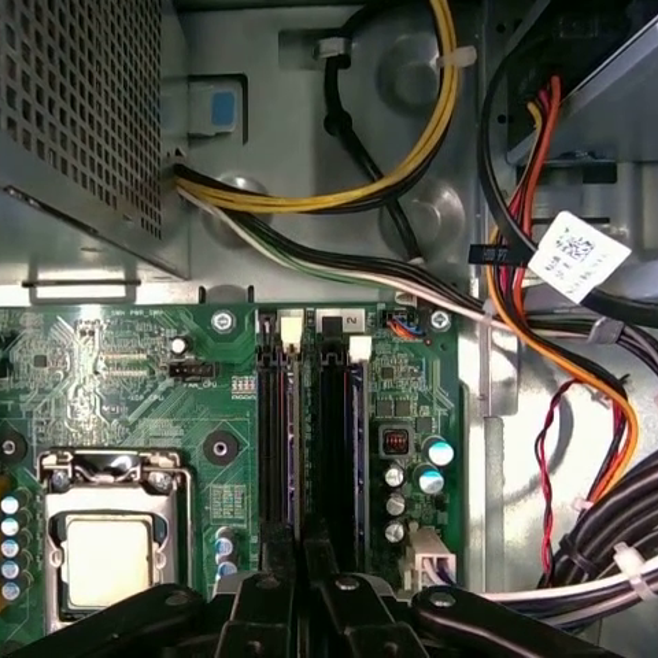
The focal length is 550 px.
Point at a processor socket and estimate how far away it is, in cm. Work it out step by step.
Position in the image: (107, 550)
Endpoints: (45, 540), (193, 532)
Span in pixels = sqrt((193 - 45)^2 + (540 - 532)^2) = 148 px
Physical span ≈ 5.0 cm
Depth = focal length * physical span / span in pixels = 550 * 5.0 / 148 = 18.6 cm
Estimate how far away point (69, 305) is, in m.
0.190
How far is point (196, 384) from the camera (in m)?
0.186
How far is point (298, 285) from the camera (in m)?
0.192
